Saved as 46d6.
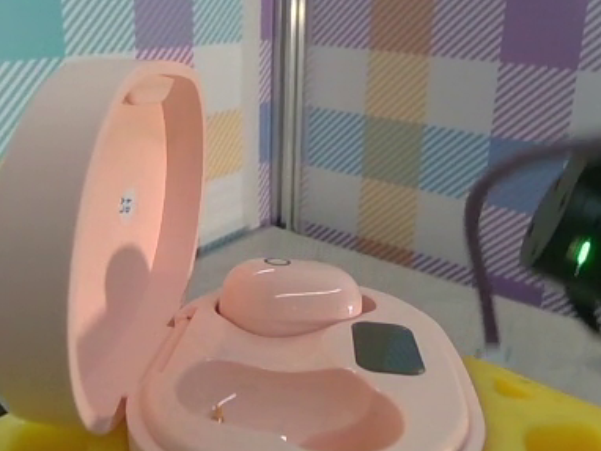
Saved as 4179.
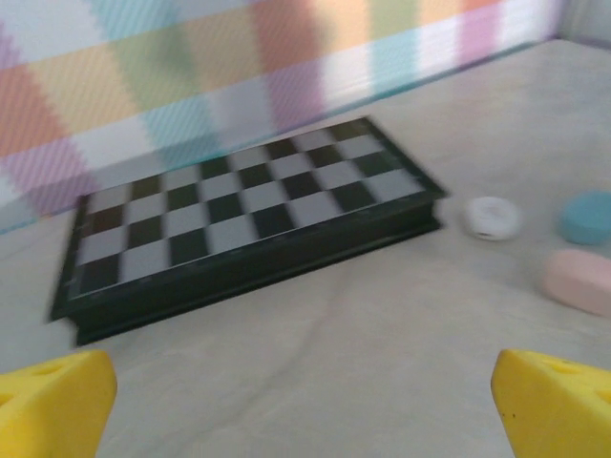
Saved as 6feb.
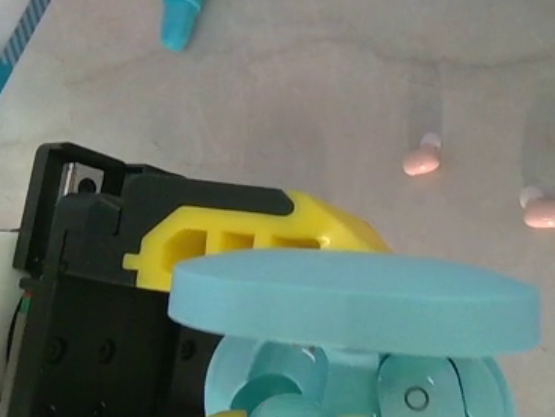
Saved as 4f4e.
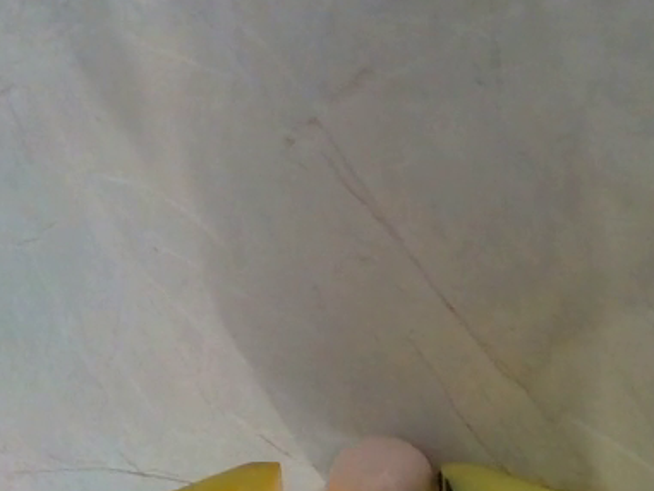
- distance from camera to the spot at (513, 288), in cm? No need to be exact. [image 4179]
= 31
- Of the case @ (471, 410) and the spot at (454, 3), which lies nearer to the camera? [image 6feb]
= case @ (471, 410)
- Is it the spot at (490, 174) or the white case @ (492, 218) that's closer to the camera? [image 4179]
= white case @ (492, 218)
